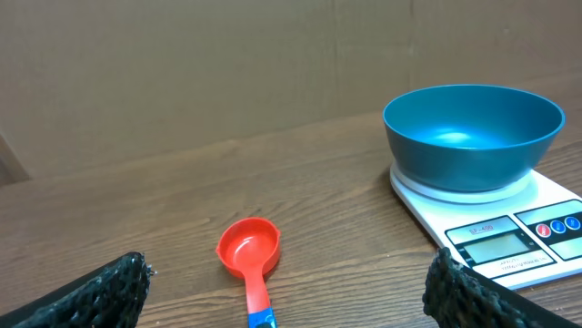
Would taping a card over the right half of the image leave the white scale at pixel 507,229 mostly uncovered?
no
If a caption for this image read 'the red measuring scoop at pixel 247,250 is on the left, the TARE button at pixel 542,229 is on the right', would the caption contain an error?
no
If the robot pushed the red measuring scoop at pixel 247,250 sideways toward the TARE button at pixel 542,229, would it push to the left or right, as seen by the camera?
right
Which image half, right or left, should the arm drop a lid in so it shares a side with the part of the white scale at pixel 507,229?
right
